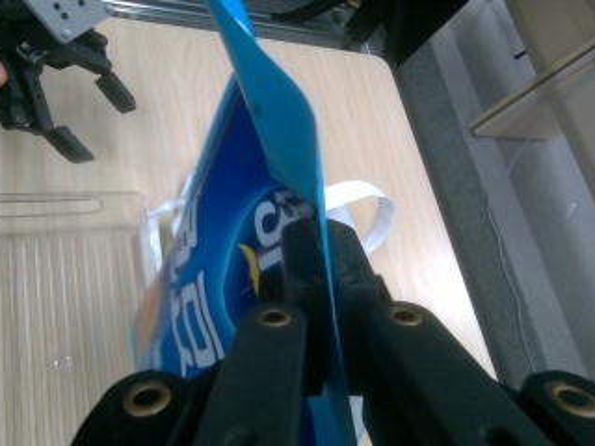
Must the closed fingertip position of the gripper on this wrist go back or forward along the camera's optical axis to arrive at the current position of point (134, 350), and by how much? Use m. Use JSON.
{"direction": "forward", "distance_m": 0.253}

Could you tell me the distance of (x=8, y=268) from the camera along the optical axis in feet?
1.143

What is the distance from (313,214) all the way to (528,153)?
6.778ft

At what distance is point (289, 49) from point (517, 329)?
1.334m

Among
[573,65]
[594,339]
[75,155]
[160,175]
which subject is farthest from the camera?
[594,339]

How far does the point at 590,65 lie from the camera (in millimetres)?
1375

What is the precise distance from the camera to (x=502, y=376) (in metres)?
1.369

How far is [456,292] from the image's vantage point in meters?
0.570

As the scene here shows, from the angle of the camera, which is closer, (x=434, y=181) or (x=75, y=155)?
(x=75, y=155)

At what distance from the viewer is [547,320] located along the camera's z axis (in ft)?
5.081

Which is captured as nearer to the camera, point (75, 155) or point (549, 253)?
point (75, 155)

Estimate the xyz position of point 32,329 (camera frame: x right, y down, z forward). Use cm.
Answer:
(-23.3, 9.4, 34.1)

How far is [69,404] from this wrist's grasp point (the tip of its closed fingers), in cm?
33.2

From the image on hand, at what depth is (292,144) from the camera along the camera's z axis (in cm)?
10.2

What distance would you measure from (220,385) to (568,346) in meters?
1.853

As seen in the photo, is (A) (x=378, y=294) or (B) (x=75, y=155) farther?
(B) (x=75, y=155)

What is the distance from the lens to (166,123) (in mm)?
471

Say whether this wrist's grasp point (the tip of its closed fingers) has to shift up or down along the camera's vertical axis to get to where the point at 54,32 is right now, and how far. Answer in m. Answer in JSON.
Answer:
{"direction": "up", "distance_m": 0.148}

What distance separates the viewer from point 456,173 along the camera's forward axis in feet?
5.272

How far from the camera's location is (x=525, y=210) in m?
1.715

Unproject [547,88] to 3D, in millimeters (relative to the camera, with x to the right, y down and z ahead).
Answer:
(901, -488, 1500)

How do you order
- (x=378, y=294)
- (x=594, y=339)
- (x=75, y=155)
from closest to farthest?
(x=378, y=294) → (x=75, y=155) → (x=594, y=339)

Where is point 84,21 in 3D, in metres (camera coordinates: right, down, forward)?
(-0.165, -0.157, 0.302)

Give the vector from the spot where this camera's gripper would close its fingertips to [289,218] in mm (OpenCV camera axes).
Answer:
(-5, -8, 7)

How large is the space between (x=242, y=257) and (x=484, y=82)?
6.832 ft

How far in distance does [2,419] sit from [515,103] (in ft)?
5.834

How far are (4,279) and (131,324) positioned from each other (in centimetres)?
11.7
